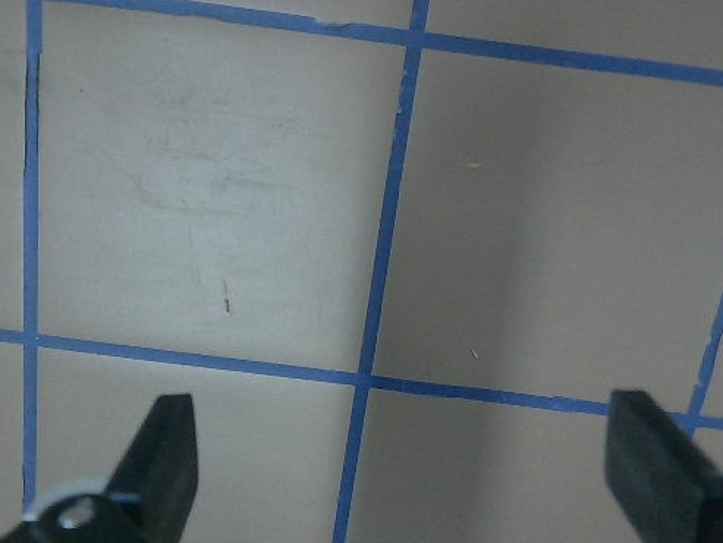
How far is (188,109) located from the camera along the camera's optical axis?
434mm

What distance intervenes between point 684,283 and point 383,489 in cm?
26.0

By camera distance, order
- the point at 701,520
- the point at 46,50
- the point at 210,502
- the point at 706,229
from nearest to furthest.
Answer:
the point at 701,520
the point at 46,50
the point at 706,229
the point at 210,502

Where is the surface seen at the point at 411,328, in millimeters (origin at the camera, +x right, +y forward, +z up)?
(35, 481, -39)

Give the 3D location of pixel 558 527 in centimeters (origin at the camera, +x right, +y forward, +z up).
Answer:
(14.9, 53.2, -19.4)

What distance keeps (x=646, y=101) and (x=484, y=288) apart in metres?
0.157

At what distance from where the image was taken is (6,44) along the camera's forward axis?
0.422m

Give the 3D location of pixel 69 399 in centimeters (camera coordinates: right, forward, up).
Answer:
(-21.2, 50.0, -9.3)

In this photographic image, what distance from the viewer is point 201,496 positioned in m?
0.525

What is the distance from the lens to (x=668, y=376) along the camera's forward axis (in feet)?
1.613

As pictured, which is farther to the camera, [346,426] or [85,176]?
[346,426]

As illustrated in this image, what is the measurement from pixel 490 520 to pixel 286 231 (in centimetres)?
27.0

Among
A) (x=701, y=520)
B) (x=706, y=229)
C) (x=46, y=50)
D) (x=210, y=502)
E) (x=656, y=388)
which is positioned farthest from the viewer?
(x=210, y=502)

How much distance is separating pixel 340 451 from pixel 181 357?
13.6cm

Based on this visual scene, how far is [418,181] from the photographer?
1.470 feet

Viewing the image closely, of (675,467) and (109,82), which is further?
(109,82)

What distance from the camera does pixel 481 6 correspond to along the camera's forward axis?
414 mm

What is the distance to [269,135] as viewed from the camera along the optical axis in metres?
0.439

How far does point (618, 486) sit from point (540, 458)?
1.285 feet

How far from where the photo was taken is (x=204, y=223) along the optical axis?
18.03 inches

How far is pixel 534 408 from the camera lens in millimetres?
500

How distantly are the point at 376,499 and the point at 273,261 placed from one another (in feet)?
0.657

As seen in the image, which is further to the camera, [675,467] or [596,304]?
[596,304]
